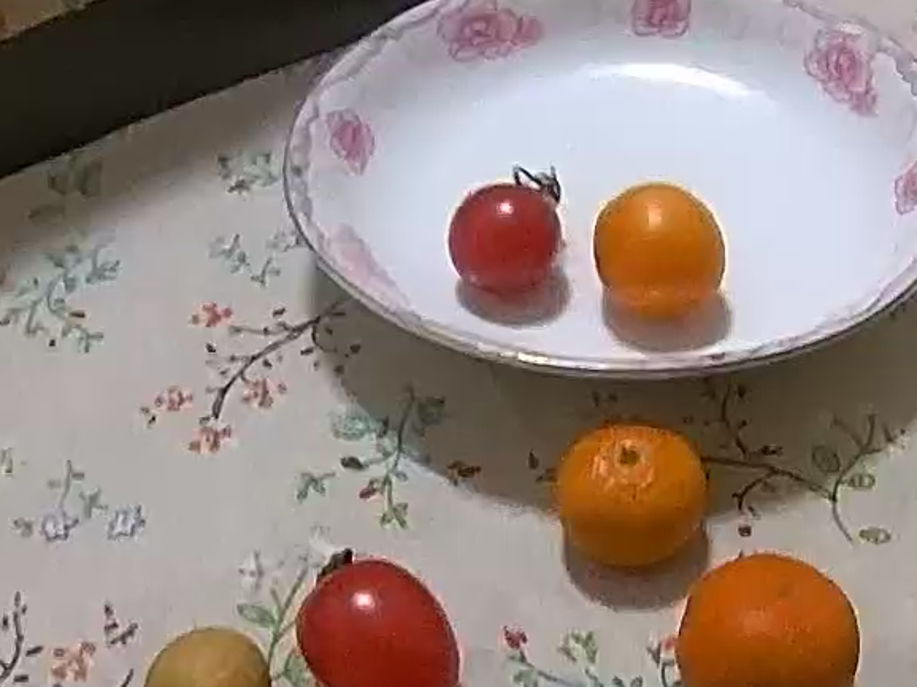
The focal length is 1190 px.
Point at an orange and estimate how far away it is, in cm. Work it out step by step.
Pixel: (767, 644)
Opposite edges: (677, 636), (856, 660)
Apparent size = √((856 - 677)² + (660 - 636)²) = 181 px
Actual size ≈ 3.5 cm
Distance = focal length · actual size / apparent size = 1190 · 3.5 / 181 = 23.0 cm
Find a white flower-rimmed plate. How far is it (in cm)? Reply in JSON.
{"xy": [821, 143], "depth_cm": 32.5}
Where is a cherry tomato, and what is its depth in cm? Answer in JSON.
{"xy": [370, 630], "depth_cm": 22.8}
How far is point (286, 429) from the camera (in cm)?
29.5
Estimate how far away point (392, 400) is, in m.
0.297
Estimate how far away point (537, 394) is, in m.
0.294
